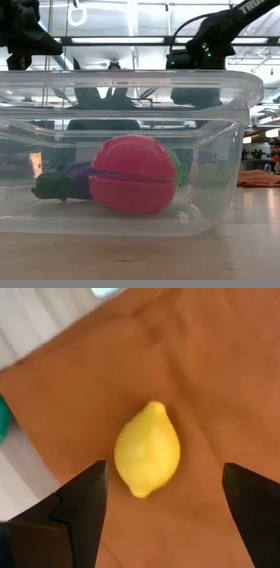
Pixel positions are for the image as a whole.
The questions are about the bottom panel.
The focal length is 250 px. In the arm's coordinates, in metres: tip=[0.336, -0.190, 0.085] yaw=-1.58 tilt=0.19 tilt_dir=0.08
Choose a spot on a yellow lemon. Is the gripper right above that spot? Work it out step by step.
Yellow lemon: at (147, 459)
Going straight down, the gripper lands at: (158, 445)
Error right in the picture ≈ -0.007 m
Error up in the picture ≈ -0.009 m
Picture right, in the arm's axes = (cos(yaw), sin(yaw)) = (cos(-1.58), sin(-1.58)) = (-0.009, -1.000)
Picture up, in the arm's axes = (-sin(yaw), cos(yaw)) = (1.000, -0.009)
Move = error right × picture right + error up × picture up = -0.007 × (-0.009, -1.000) + (-0.009) × (1.000, -0.009) = (-0.009, 0.007) m
Target = tip + move = (0.336, -0.190) + (-0.009, 0.007) = (0.327, -0.183) m
Length of the move = √((-0.009)² + 0.007²) = 0.011 m
Lined up (within 0.02 m)? 0.011 < 0.02, so yes
